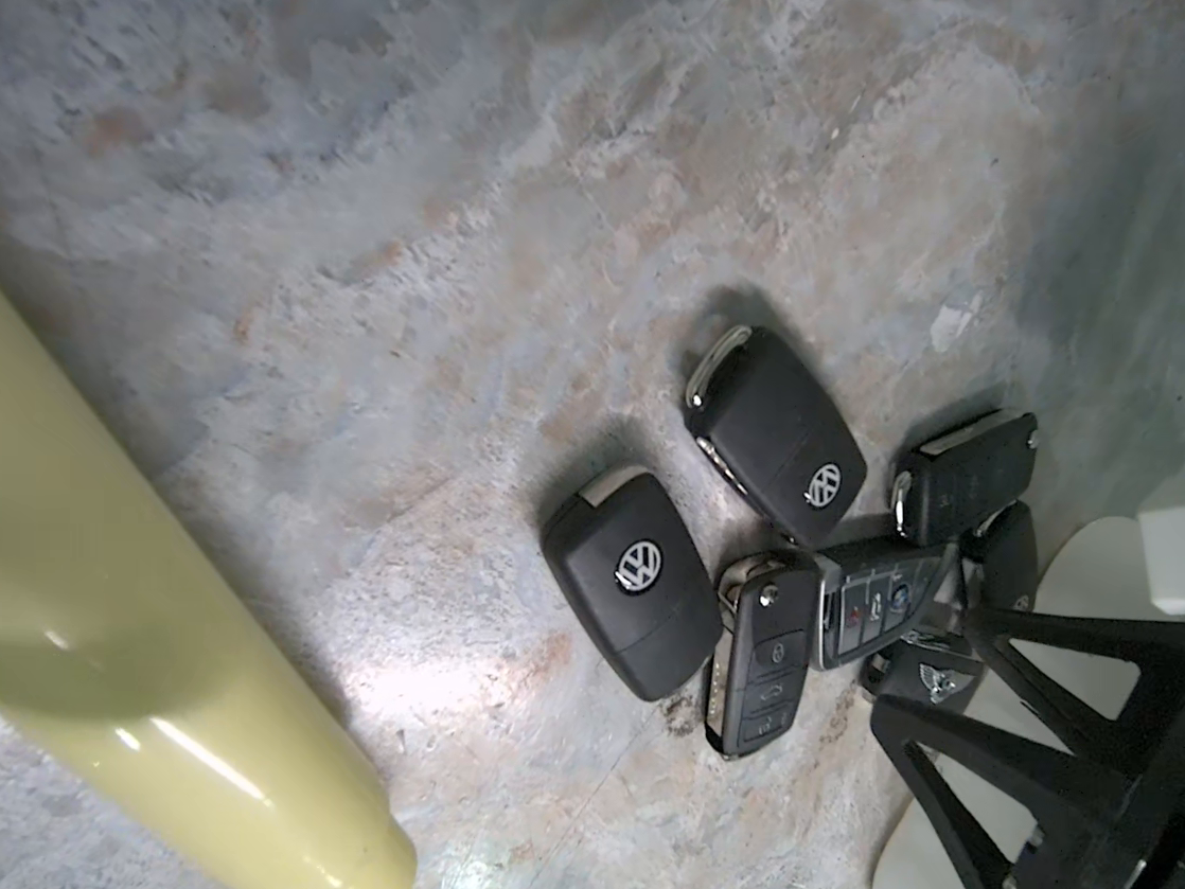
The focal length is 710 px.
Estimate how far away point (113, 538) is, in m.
0.098
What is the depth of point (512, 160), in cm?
13.7
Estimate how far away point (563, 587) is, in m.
0.173
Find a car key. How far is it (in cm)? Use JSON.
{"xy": [768, 428], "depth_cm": 18.2}
